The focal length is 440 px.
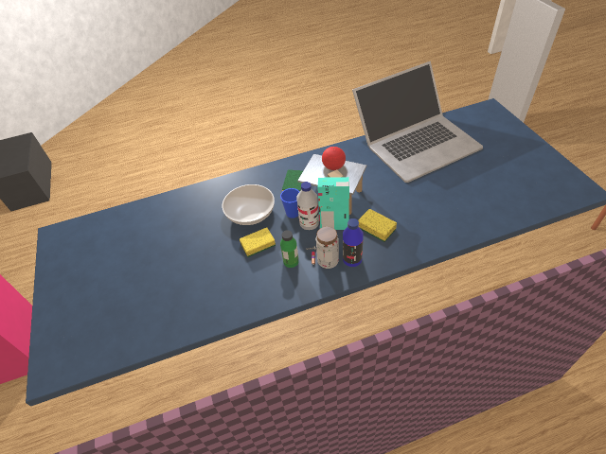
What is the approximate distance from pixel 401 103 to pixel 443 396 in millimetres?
1070

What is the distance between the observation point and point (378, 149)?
5.337 ft

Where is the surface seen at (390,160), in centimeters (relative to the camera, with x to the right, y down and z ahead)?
(31.7, -24.1, 158.4)

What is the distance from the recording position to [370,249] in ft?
4.400

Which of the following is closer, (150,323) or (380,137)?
(150,323)

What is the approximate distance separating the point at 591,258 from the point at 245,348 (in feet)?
5.157

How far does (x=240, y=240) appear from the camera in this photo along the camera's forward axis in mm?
1367

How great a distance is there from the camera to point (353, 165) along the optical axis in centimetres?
143.7

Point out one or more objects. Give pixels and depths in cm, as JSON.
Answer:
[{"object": "bowl", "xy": [248, 204], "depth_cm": 149.8}, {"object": "jar", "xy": [327, 247], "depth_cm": 122.1}, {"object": "box", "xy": [333, 201], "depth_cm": 130.6}, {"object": "bottle", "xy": [308, 207], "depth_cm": 133.0}]

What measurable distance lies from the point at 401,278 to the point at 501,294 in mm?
1349

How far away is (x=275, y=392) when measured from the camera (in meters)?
0.987

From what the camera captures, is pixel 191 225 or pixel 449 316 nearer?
pixel 449 316

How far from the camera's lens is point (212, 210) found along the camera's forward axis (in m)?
1.498

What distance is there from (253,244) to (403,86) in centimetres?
84.7

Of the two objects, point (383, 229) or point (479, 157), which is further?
point (479, 157)

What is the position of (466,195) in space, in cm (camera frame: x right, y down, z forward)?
(54.5, -10.6, 146.0)

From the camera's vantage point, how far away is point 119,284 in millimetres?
1322

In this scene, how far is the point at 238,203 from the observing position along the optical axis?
1.496m
